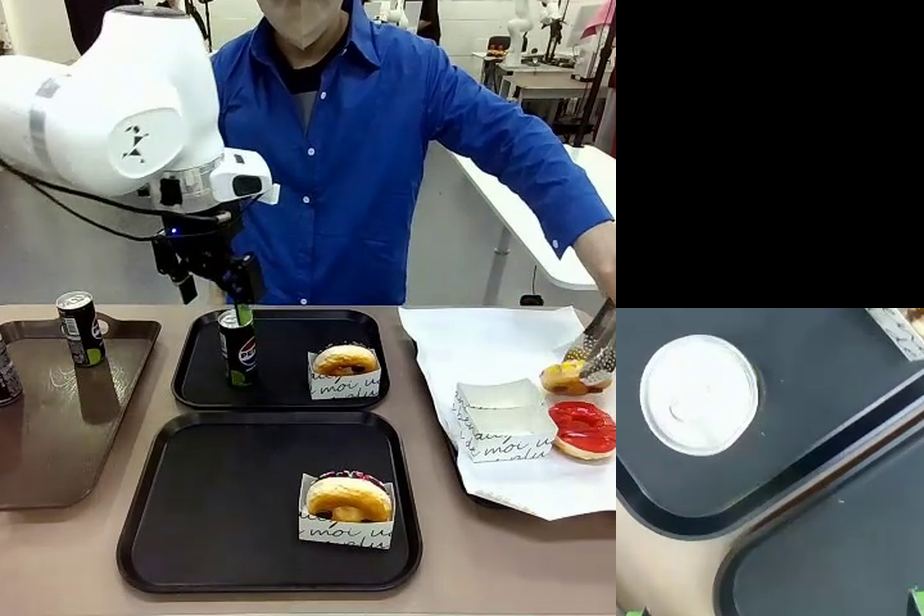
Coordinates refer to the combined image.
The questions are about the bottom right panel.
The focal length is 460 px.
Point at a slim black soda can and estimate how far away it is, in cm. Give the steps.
Pixel: (701, 393)
Edge pixels: (699, 335), (699, 455)
Size in pixels = 455 - 335 = 120 px
Physical size ≈ 5.2 cm
Depth = focal length * physical size / size in pixels = 460 * 5.2 / 120 = 19.9 cm
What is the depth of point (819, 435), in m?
0.311
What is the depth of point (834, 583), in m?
0.332
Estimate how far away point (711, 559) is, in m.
0.331
